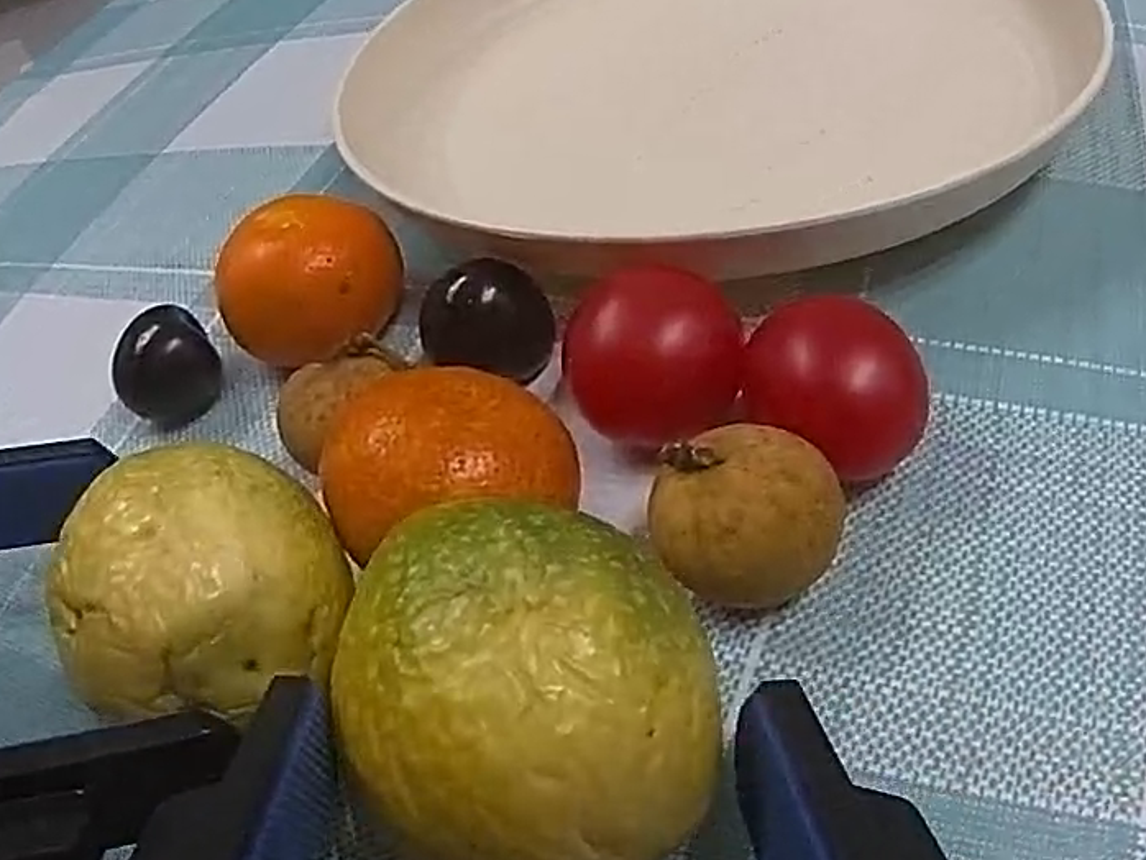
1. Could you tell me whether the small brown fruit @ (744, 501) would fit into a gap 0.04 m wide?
yes
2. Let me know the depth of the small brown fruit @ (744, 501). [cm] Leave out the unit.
13.5
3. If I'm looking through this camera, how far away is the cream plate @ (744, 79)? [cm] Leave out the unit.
24.7
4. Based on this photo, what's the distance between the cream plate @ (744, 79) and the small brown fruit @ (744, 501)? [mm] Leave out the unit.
157
